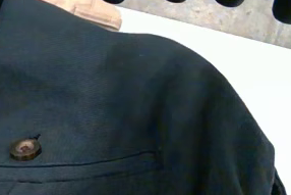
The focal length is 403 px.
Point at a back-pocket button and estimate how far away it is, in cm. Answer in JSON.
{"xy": [25, 148], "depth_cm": 20.2}
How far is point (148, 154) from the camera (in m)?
0.182
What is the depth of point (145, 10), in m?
0.744
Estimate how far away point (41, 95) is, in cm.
22.4
